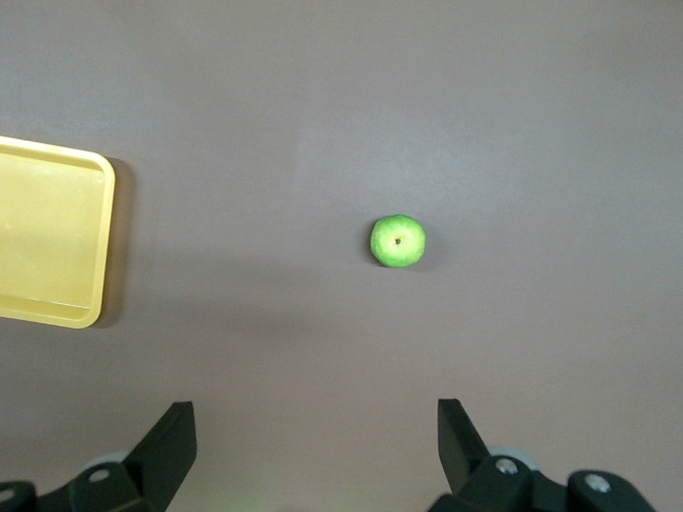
[request] Estimate the camera-relative 3D coordinates of the small round bright green apple. Units: inches. Axes: x right, y down, z forward.
[reply] [2.9, -1.1, 22.3]
